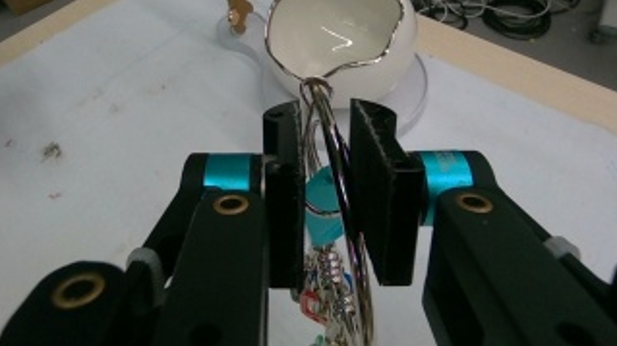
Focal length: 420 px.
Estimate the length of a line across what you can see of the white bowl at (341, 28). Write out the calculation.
True size ≈ 12.9 cm
Edge pixels: (269, 52), (414, 18)
Apparent size = √((414 - 269)² + (52 - 18)²) = 149 px
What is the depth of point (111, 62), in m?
0.493
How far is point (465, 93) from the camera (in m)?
0.411
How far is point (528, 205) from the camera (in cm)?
33.0
